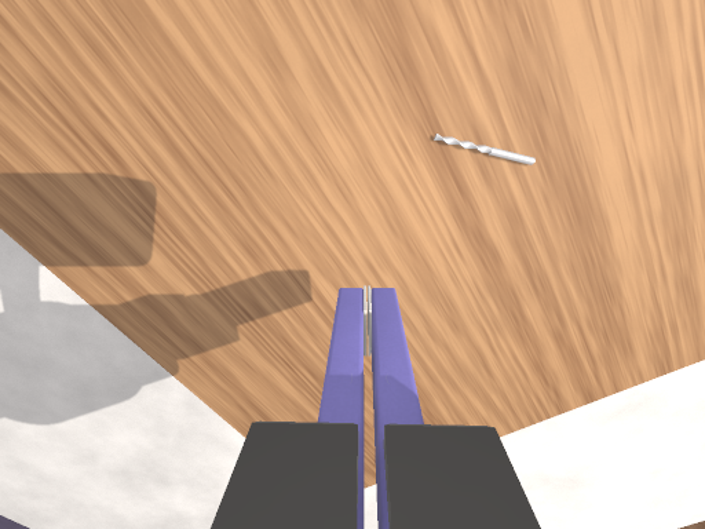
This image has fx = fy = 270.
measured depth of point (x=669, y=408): 19.8 cm.
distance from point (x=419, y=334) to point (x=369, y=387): 5.5 cm.
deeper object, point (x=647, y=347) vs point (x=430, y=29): Point (x=647, y=347).
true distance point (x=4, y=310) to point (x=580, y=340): 36.2 cm.
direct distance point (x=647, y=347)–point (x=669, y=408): 6.7 cm.
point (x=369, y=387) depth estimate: 19.2 cm.
